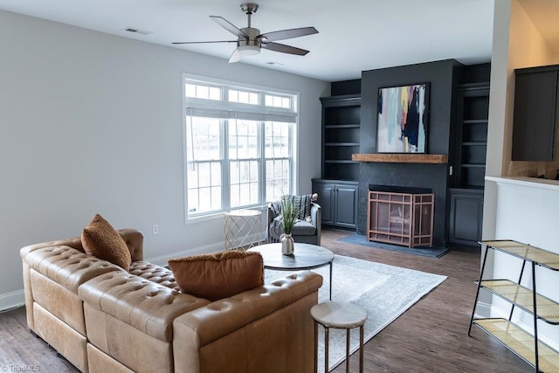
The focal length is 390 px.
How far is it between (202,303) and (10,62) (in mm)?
3098

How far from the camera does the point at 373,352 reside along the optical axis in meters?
2.83

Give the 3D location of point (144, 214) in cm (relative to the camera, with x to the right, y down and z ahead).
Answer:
(-161, 33, 463)

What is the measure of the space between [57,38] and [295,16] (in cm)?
234

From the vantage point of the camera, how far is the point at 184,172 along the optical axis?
16.5 ft

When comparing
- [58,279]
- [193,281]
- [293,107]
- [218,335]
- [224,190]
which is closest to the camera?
[218,335]

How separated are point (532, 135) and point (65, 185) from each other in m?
4.36

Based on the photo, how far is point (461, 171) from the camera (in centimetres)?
608

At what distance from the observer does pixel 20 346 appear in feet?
9.46

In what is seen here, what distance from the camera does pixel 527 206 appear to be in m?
2.95

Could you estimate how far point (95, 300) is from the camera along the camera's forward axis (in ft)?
7.04

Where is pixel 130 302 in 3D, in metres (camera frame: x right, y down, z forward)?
(-0.75, 0.59, 1.95)

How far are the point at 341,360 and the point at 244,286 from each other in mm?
1125

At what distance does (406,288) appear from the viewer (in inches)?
162

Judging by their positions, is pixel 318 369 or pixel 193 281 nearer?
pixel 193 281

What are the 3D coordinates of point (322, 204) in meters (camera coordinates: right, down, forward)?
(0.80, 0.34, 7.20)

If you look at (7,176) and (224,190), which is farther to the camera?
(224,190)

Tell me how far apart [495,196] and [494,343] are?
1180mm

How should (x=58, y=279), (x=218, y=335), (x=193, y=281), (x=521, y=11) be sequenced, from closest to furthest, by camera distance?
(x=218, y=335) < (x=193, y=281) < (x=58, y=279) < (x=521, y=11)

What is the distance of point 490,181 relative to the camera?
10.8 feet

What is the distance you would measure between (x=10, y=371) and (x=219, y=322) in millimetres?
1842

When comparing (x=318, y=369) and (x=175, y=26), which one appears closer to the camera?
(x=318, y=369)

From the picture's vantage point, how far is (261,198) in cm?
623
